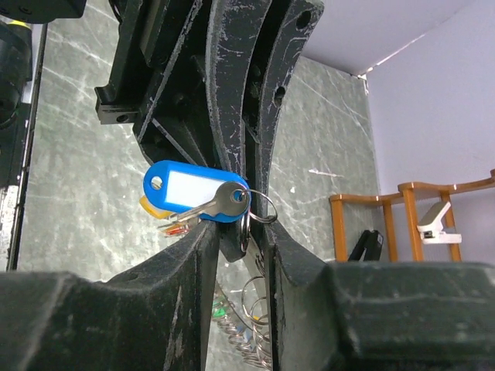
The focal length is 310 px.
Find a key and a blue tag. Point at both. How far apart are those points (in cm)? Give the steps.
Key: at (226, 204), depth: about 14.1 cm
Blue tag: at (178, 187), depth: about 14.2 cm
Difference in the image plane: about 2.4 cm
Depth difference = 14.2 - 14.1 = 0.1 cm
Total distance = sqrt(difference in the image plane^2 + depth difference^2) = sqrt(2.4^2 + 0.1^2) = 2.4 cm
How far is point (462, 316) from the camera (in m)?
0.036
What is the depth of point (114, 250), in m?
0.424
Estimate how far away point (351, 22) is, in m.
0.663
